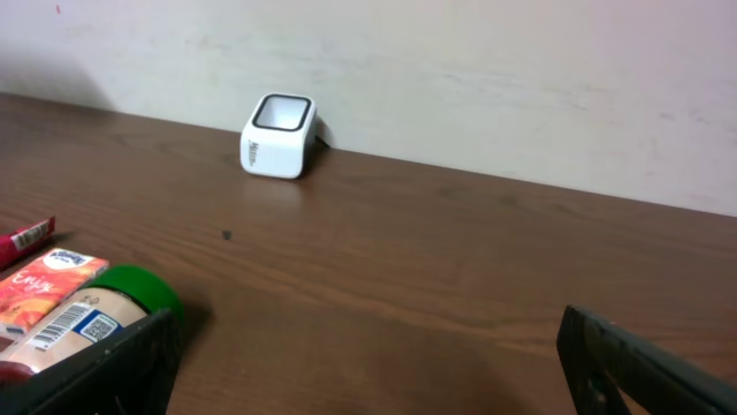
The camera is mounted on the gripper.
Question: Which way should the camera pan to bring the orange box near (x=50, y=278) to the middle of the frame: left or right?
Answer: left

Question: A shout from the camera bounces off each object. Which of the barcode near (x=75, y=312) or the red packet near (x=21, y=242) sends its echo back quicker?
Answer: the barcode

